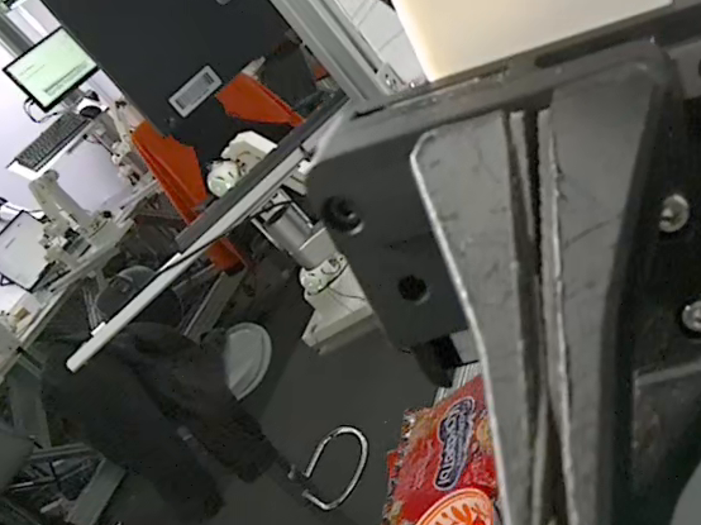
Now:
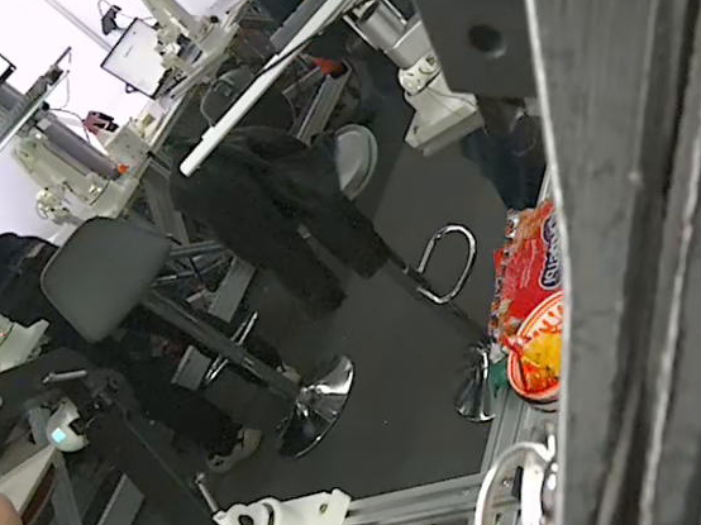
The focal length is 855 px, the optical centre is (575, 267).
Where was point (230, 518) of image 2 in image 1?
out of view
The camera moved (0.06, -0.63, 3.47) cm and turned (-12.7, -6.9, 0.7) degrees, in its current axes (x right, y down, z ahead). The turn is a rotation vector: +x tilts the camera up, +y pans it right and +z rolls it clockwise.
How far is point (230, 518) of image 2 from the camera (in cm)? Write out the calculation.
Match in image 1: out of view, so can't triangulate
Depth ≈ 96.5 cm
